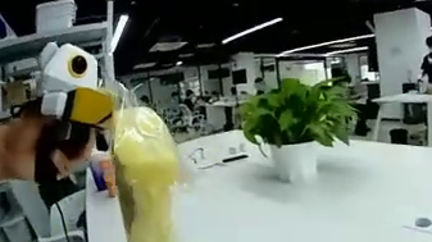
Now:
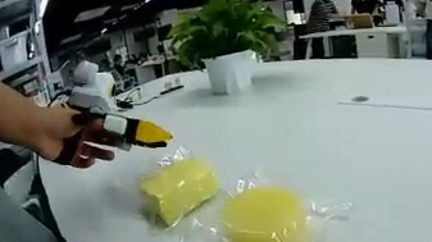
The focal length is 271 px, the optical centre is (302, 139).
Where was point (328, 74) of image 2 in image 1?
[396, 171]
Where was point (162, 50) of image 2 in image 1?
[234, 93]
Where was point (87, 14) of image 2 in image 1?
[163, 46]
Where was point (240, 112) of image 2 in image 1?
[299, 216]
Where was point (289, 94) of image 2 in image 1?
[352, 199]
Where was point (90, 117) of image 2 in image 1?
moved
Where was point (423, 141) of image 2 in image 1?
out of view
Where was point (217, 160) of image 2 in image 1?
out of view
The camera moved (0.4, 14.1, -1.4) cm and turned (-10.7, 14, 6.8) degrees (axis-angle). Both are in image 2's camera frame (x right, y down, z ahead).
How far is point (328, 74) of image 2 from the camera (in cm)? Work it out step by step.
Same point in image 1: (396, 171)
Lens distortion: too large to triangulate
Depth by eye ≈ 88.5 cm
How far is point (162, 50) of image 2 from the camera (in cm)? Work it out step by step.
Same point in image 1: (234, 93)
Lens distortion: too large to triangulate
Depth by eye ≈ 518.3 cm
